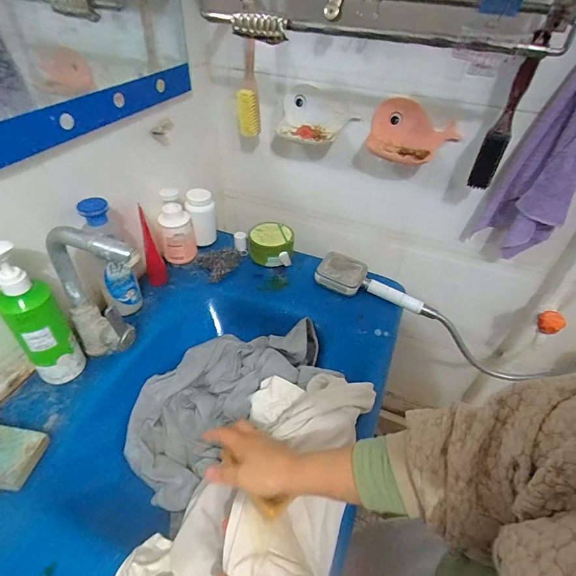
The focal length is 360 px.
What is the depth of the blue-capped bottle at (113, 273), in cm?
62.9
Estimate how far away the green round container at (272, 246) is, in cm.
84.1
